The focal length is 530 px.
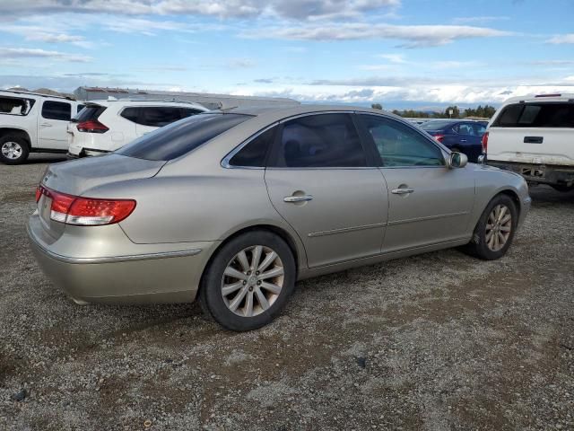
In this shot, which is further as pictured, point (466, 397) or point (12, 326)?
point (12, 326)

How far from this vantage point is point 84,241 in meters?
3.10

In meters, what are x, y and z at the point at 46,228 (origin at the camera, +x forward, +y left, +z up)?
(3.44, 1.57, -0.08)

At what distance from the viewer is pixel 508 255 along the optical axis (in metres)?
5.71

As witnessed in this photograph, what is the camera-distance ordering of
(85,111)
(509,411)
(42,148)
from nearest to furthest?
(509,411) < (85,111) < (42,148)

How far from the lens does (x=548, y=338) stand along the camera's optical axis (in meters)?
3.65

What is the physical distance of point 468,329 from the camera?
3.77 meters

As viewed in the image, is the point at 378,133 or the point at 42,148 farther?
the point at 42,148

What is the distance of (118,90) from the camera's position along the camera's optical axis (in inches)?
1307

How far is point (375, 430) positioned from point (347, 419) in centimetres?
15

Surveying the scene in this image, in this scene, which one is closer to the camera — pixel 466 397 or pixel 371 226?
pixel 466 397

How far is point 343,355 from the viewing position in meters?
3.37

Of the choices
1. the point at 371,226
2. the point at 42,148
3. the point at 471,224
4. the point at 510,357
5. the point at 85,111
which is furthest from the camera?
the point at 42,148

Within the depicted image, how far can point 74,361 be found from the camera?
322 centimetres

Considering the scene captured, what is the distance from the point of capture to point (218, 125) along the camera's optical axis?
3926 mm

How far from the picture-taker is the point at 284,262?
3734 mm

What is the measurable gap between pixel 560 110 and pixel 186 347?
727 centimetres

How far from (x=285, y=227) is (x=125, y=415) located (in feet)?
5.19

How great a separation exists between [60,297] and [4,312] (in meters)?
0.41

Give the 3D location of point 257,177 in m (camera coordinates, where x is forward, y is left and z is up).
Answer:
(3.62, 0.20, 0.26)

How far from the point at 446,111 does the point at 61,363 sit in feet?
106

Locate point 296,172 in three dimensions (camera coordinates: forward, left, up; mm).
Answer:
(3807, -68, 308)

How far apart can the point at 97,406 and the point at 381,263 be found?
3.23 meters
